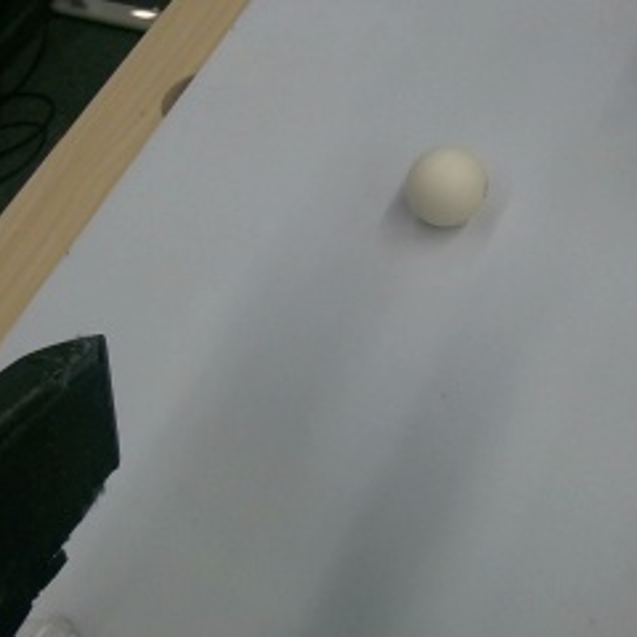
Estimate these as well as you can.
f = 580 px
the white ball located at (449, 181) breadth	3.9 cm
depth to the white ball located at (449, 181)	27.5 cm
